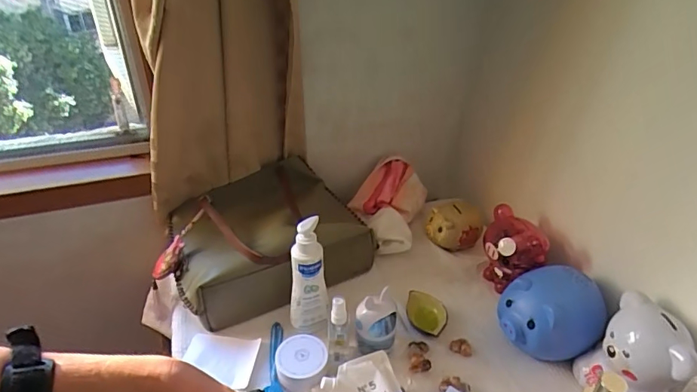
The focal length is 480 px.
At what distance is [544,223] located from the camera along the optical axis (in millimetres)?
868

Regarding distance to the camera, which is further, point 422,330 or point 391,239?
point 391,239

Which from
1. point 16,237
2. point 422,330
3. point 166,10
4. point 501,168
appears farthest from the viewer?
point 501,168

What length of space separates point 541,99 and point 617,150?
0.713ft

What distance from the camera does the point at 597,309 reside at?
2.323 feet

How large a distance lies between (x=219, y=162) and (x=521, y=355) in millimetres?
619

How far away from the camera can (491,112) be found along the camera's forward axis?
1.060 meters

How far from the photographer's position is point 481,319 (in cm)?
83.2

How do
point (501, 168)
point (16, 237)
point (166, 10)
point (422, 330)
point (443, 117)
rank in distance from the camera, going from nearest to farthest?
point (166, 10) < point (422, 330) < point (16, 237) < point (443, 117) < point (501, 168)

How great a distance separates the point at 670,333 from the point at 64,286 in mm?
1046

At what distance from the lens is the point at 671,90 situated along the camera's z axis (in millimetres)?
949

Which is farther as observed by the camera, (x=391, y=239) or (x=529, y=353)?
(x=391, y=239)

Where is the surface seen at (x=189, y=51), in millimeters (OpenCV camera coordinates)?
(-244, -222, 742)

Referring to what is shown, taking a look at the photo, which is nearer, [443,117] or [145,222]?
[145,222]

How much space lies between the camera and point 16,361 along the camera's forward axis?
390 mm

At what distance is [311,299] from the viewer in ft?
2.479

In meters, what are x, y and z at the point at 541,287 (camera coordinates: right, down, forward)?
(0.291, 0.138, 0.728)

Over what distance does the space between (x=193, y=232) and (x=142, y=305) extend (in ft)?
0.767

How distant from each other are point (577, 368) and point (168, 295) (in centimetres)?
68.5

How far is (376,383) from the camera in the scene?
68.0cm

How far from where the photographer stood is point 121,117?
3.521ft

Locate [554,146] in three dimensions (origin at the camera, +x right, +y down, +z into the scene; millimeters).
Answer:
(474, -114, 1115)

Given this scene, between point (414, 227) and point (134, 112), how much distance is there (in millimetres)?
672
